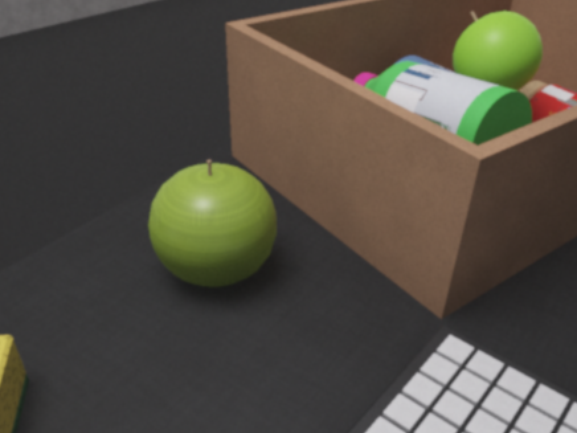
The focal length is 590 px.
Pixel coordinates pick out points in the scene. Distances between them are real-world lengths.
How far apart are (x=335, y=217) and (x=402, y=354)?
0.127m

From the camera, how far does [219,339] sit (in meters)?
0.366

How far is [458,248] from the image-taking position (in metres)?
0.348

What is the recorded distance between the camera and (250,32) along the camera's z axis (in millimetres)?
467

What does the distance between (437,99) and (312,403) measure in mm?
226

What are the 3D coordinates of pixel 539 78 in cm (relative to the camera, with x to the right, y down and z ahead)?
(28.9, -15.8, 67.5)

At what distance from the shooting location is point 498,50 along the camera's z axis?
453 mm

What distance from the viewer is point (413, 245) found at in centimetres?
38.1

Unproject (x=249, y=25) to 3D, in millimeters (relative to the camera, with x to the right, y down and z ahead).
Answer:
(-31, -152, 485)

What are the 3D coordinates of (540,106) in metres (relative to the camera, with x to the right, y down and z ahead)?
(0.228, -0.099, 0.527)

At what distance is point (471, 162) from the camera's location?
31.8cm

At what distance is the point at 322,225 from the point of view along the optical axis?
46.5cm

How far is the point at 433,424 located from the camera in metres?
0.296

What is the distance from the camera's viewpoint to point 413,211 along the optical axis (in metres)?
0.370
